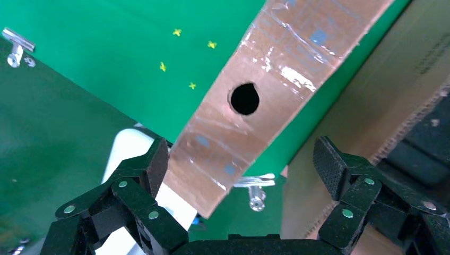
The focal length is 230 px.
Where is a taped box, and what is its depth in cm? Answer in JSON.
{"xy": [235, 128], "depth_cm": 15.8}
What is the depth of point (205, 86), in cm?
38.9
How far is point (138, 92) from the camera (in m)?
0.42
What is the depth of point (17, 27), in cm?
43.6
